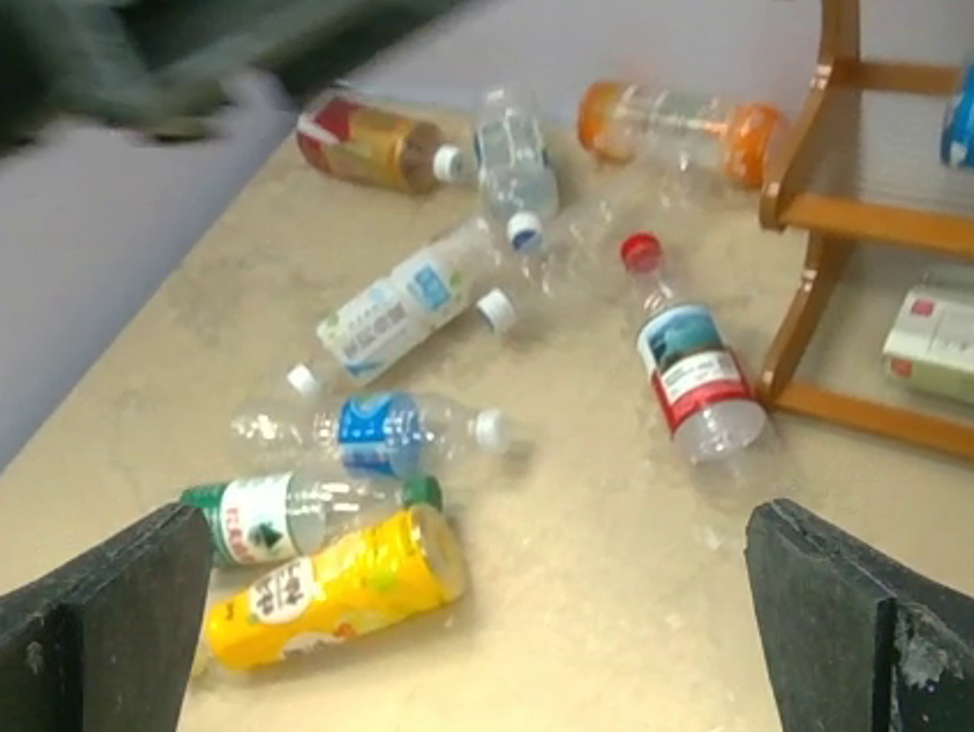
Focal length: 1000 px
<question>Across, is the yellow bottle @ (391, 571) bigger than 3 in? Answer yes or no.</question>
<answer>No.</answer>
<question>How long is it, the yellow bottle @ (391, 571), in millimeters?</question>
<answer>Roughly 182 mm.</answer>
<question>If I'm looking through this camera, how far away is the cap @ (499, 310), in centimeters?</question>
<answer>Roughly 77.1 cm.</answer>
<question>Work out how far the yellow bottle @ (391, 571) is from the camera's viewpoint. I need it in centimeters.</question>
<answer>Roughly 64.1 cm.</answer>
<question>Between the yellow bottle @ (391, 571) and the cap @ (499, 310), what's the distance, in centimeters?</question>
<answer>Roughly 23.3 cm.</answer>
